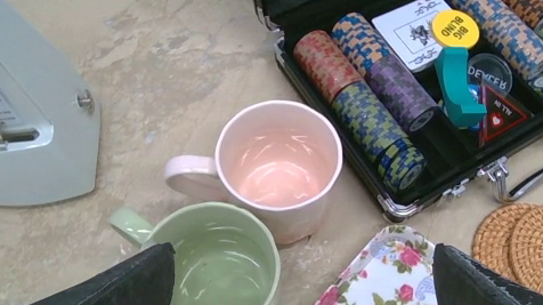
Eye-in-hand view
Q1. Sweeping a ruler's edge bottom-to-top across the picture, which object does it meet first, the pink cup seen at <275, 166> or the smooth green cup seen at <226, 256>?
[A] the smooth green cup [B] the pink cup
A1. A

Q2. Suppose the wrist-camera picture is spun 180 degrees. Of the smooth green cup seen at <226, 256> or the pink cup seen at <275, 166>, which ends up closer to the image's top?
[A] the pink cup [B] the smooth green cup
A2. B

